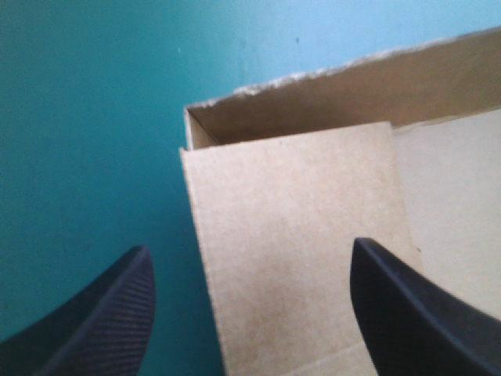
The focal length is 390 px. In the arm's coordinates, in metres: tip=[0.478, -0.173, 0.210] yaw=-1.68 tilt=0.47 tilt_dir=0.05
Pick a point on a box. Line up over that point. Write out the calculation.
Box: at (303, 164)
Where the gripper would land: (256, 260)
Error right in the picture ≈ 0.019 m
Error up in the picture ≈ 0.036 m
Picture right, in the arm's axes = (cos(yaw), sin(yaw)) = (cos(-1.68), sin(-1.68)) = (-0.109, -0.994)
Picture up, in the arm's axes = (-sin(yaw), cos(yaw)) = (0.994, -0.109)
Move = error right * picture right + error up * picture up = 0.019 * (-0.109, -0.994) + 0.036 * (0.994, -0.109) = (0.034, -0.023) m
New position = tip + move = (0.478, -0.173) + (0.034, -0.023) = (0.512, -0.196) m
Length of the move = sqrt(0.034^2 + (-0.023)^2) = 0.041 m
Lined up to begin with (within 0.02 m)? 0.041 >= 0.02, so no
